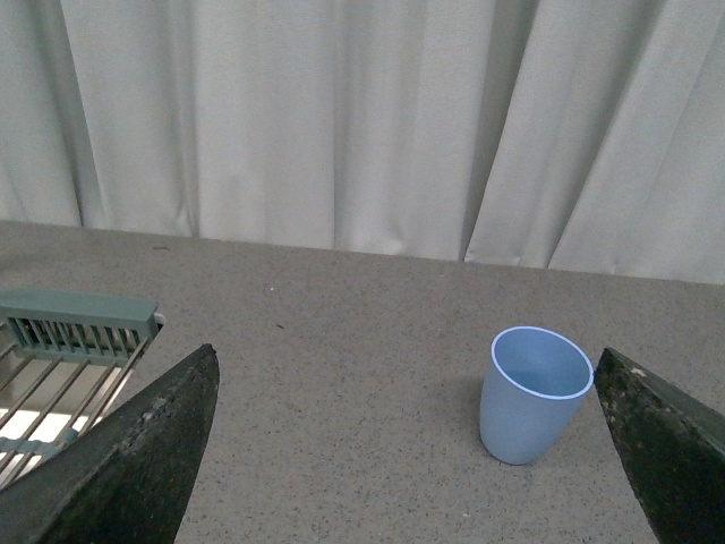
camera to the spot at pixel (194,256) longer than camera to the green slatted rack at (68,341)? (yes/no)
yes

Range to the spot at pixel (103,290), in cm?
56.5 centimetres

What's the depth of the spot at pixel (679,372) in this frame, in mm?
506 millimetres

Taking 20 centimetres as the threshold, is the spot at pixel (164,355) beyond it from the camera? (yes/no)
yes

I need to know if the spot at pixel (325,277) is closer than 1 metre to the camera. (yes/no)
yes

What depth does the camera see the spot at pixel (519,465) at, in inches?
15.5 inches

